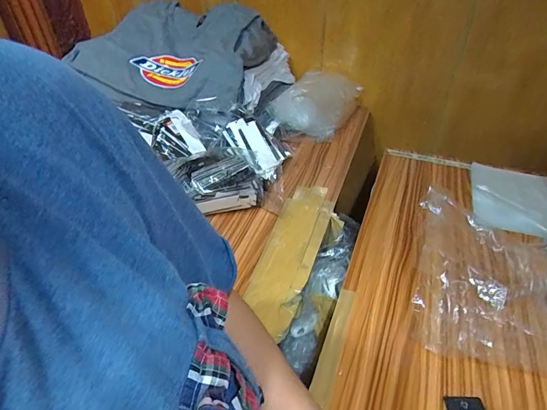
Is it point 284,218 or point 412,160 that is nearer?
point 284,218

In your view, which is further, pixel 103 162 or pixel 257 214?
pixel 257 214

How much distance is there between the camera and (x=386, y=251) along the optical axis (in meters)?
0.670

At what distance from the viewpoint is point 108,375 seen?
14.7cm

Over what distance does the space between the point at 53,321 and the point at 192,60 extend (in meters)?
0.968

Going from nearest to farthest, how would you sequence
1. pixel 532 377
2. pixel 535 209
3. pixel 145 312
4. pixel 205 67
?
pixel 145 312 < pixel 532 377 < pixel 535 209 < pixel 205 67

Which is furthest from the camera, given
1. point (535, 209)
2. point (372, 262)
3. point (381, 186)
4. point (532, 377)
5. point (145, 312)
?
point (381, 186)

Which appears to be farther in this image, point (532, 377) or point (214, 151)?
point (214, 151)

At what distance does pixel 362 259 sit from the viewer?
66.8cm

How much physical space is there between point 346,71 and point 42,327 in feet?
4.338

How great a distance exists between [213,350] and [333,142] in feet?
2.928

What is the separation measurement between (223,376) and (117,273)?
2.93 inches

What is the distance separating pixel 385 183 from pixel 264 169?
16.61 inches

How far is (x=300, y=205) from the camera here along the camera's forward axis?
32.02 inches

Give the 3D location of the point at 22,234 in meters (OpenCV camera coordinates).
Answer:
(-0.097, 0.011, 0.137)

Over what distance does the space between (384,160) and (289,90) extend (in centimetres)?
33.3

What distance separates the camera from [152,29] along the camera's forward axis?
1107mm

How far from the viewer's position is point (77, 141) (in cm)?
16.9

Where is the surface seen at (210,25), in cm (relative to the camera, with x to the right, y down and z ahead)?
(-18.9, -53.6, 105.6)

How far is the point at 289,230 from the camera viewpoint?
731 mm

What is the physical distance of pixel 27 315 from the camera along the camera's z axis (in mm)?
132

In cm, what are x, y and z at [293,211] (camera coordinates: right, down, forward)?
(4.5, 1.5, 78.6)

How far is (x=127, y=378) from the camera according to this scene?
5.98 inches
